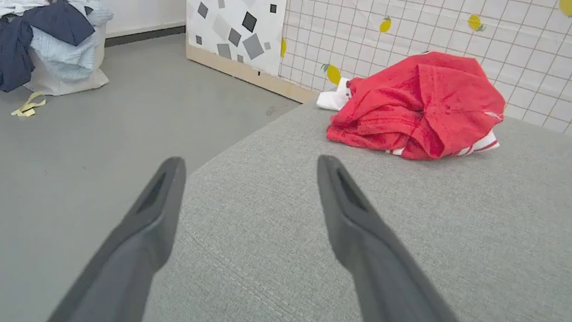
> Estimate the distance between the camera and point (x=254, y=158). Answer in a sentence.
Point (x=254, y=158) sits about 394 millimetres away.
> Depth estimate for point (x=26, y=225), please. Tell me briefly.
Somewhere near 702 millimetres.
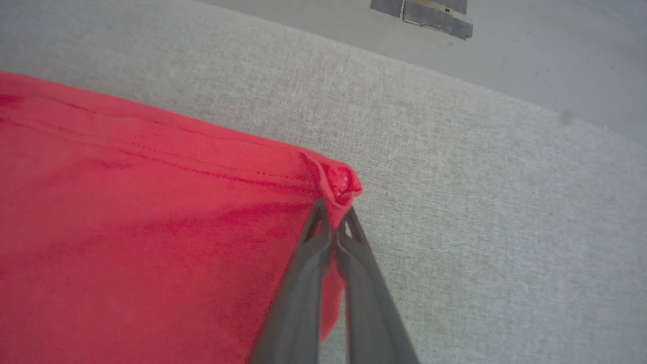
> Estimate the distance between the camera and point (x=569, y=284). Answer in a sentence.
Point (x=569, y=284) sits about 126 millimetres away.
> Depth estimate for point (x=325, y=147), please. Tell me briefly.
Somewhere near 152 millimetres.
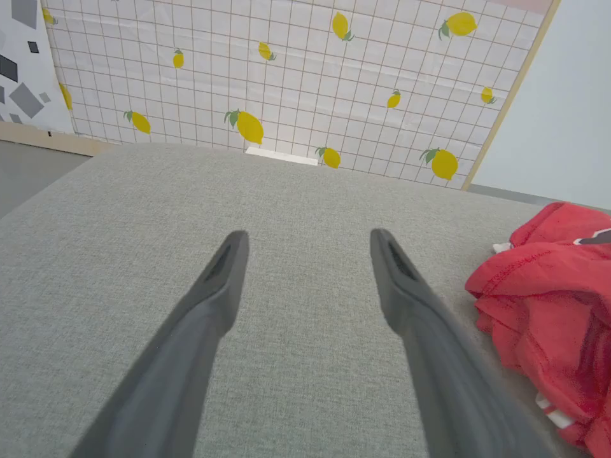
> Estimate the distance between the camera and the lemon-print grid backdrop at pixel (x=284, y=76). Answer in a sentence.
The lemon-print grid backdrop at pixel (x=284, y=76) sits about 804 millimetres away.
> Depth estimate for point (x=214, y=201), please. Tell me briefly.
Somewhere near 316 millimetres.
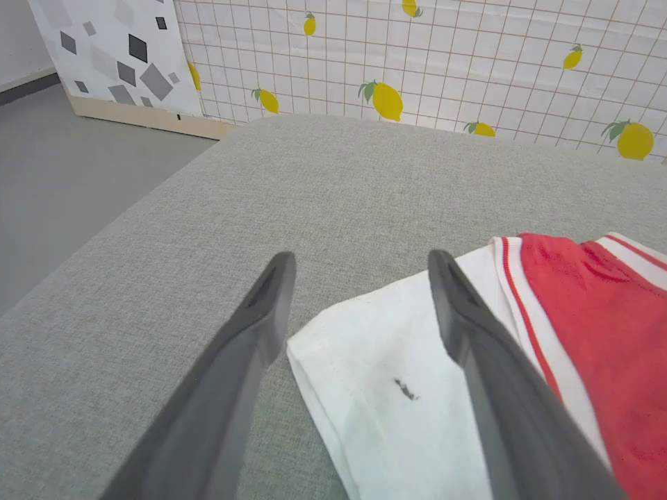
> Estimate the distance between the camera and the lemon-print grid panel at pixel (x=495, y=69). Answer in a sentence.
The lemon-print grid panel at pixel (x=495, y=69) sits about 718 millimetres away.
> Depth estimate for point (x=417, y=26), please. Tell me briefly.
Somewhere near 711 millimetres.
